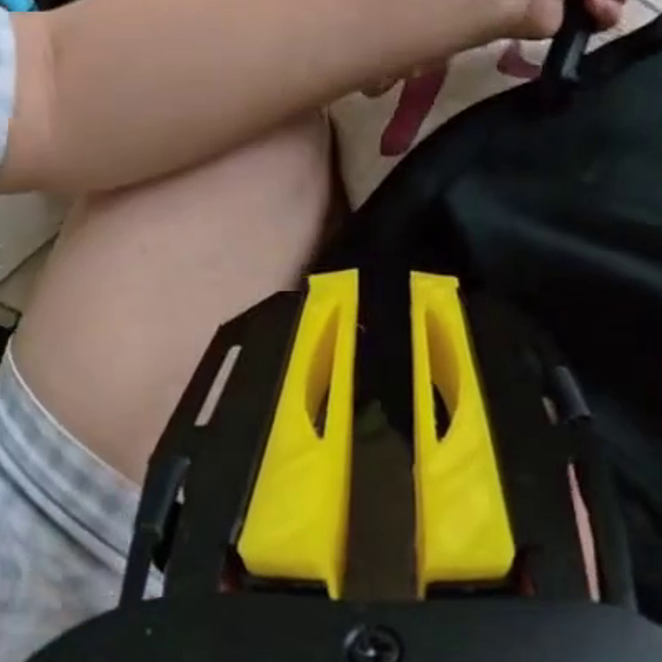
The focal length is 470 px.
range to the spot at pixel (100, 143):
21.7 centimetres
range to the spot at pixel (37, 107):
19.3 centimetres
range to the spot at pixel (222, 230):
28.8 centimetres
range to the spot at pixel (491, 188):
27.1 centimetres
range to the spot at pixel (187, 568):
6.3 centimetres
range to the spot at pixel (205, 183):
27.9 centimetres
